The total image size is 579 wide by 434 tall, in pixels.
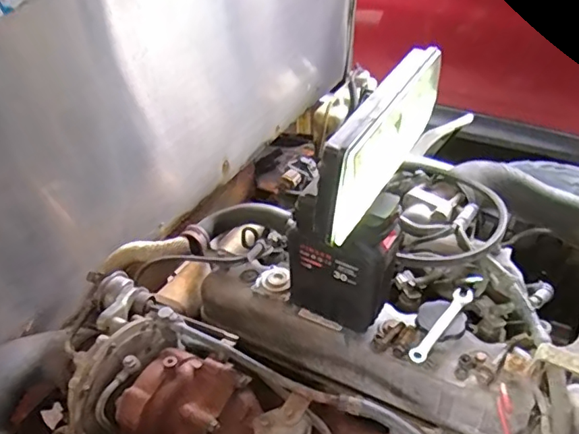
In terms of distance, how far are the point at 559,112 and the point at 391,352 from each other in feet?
6.24

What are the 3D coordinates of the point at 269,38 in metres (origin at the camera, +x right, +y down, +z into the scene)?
(-0.040, -0.358, 1.058)

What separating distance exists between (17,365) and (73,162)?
0.27 meters

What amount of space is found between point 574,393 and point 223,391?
0.38 metres

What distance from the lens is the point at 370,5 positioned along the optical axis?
2558 mm

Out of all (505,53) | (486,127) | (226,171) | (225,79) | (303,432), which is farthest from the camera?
(505,53)

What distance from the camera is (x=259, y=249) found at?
0.74 m

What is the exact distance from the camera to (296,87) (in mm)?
1297

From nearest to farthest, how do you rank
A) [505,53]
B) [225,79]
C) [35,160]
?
1. [35,160]
2. [225,79]
3. [505,53]

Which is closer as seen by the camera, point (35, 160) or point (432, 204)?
point (35, 160)

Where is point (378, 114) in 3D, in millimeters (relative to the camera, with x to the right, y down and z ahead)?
(73, -85, 439)

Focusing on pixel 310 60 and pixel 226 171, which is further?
pixel 310 60

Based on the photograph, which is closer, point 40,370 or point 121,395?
point 121,395

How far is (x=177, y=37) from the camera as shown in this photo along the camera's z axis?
0.81 metres

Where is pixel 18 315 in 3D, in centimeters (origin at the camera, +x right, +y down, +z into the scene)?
(-36.3, 13.2, 71.0)

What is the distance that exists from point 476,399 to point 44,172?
589 mm

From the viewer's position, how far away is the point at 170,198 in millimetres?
926

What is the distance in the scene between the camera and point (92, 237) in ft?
2.60

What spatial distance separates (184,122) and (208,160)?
0.368 ft

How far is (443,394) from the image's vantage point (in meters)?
0.60

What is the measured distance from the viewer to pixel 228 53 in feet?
3.08

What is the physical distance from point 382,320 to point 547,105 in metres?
1.89

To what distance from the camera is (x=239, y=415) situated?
0.60 metres
